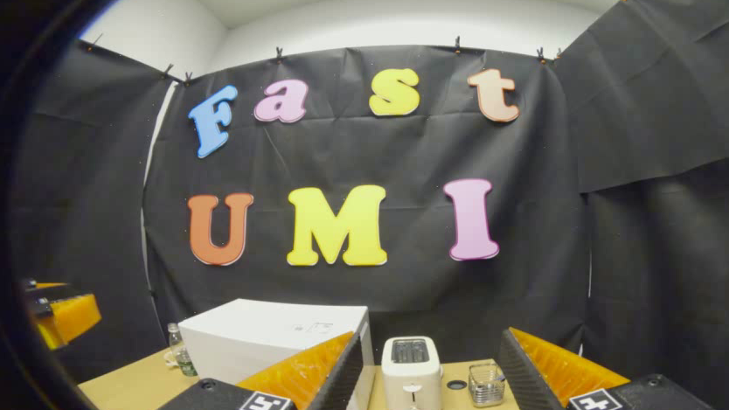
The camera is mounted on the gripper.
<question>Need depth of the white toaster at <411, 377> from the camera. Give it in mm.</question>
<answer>That's 453mm.</answer>
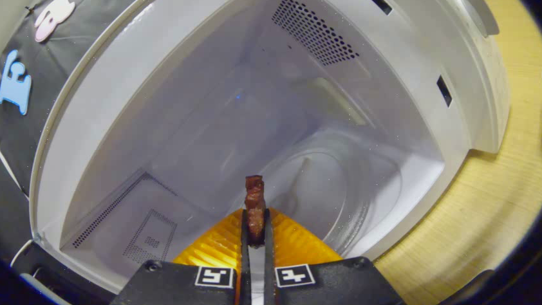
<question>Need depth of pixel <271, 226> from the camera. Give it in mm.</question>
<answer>That's 120mm.</answer>
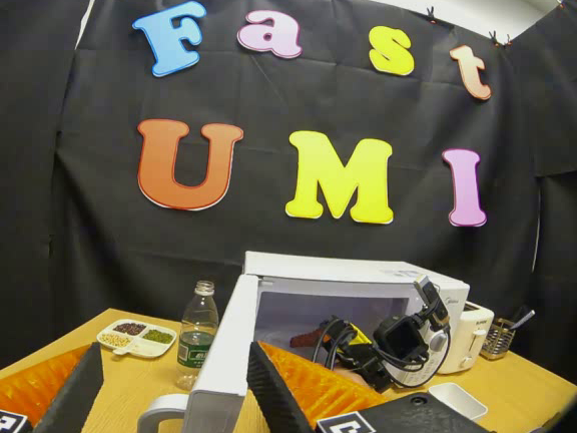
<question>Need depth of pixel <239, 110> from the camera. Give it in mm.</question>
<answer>That's 896mm.</answer>
